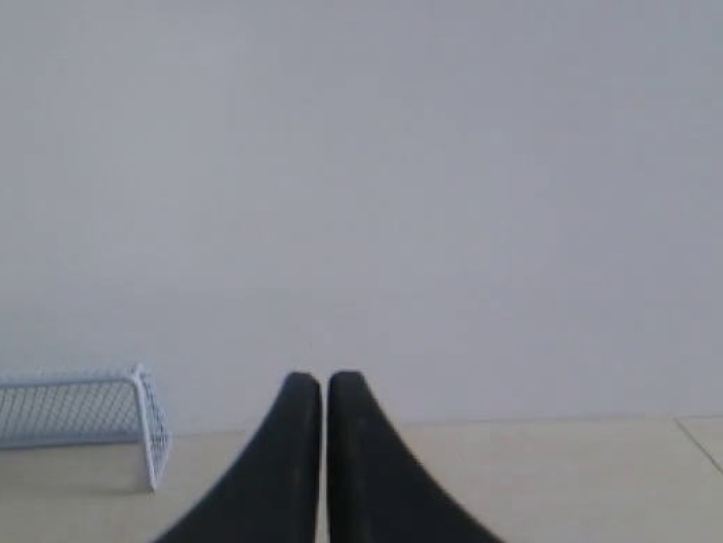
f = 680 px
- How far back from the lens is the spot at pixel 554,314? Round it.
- 71 cm
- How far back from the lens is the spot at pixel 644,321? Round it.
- 71 cm
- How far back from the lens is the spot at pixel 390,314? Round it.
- 70 cm
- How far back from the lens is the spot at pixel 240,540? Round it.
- 7 cm
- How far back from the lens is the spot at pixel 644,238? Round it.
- 68 cm
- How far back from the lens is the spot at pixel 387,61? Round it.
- 61 cm
